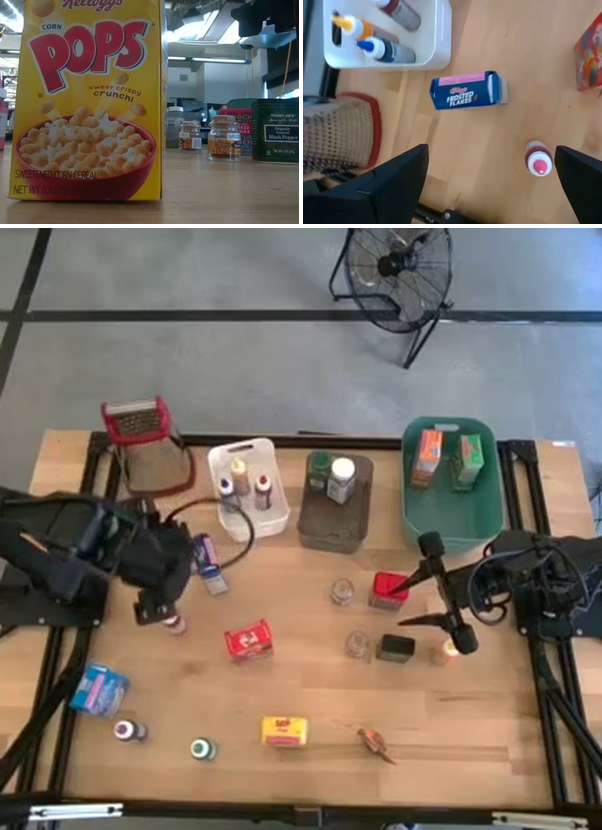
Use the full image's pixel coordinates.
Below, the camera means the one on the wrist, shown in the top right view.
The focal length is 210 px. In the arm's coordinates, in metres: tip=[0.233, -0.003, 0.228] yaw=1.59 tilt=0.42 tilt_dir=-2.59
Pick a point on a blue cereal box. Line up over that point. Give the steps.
Blue cereal box: at (466, 89)
Where the gripper would land: (511, 130)
Offset right in the image ≈ -0.042 m
Offset up in the image ≈ 0.050 m
Image right, in the arm's axes = (cos(yaw), sin(yaw)) = (cos(1.59), sin(1.59)) = (-0.019, 1.000)
Image up, in the arm's axes = (-sin(yaw), cos(yaw)) = (-1.000, -0.019)
Move = offset right × image right + offset up × image up = -0.042 × (-0.019, 1.000) + 0.050 × (-1.000, -0.019) = (-0.049, -0.043) m
New position = tip + move = (0.233, -0.003) + (-0.049, -0.043) = (0.184, -0.046) m
Length of the move = √((-0.049)² + (-0.043)²) = 0.065 m
Lined up before the move (within 0.02 m)? 0.065 ≥ 0.02, so no
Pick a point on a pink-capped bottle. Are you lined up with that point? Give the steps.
Pink-capped bottle: at (538, 159)
Where the gripper would land: (511, 130)
Offset right in the image ≈ 0.035 m
Offset up in the image ≈ -0.030 m
Image right, in the arm's axes = (cos(yaw), sin(yaw)) = (cos(1.59), sin(1.59)) = (-0.019, 1.000)
Image up, in the arm's axes = (-sin(yaw), cos(yaw)) = (-1.000, -0.019)
Move = offset right × image right + offset up × image up = 0.035 × (-0.019, 1.000) + (-0.030) × (-1.000, -0.019) = (0.029, 0.036) m
New position = tip + move = (0.233, -0.003) + (0.029, 0.036) = (0.262, 0.033) m
Length of the move = √(0.029² + 0.036²) = 0.046 m
Lined up (within 0.02 m)? 0.046 ≥ 0.02, so no
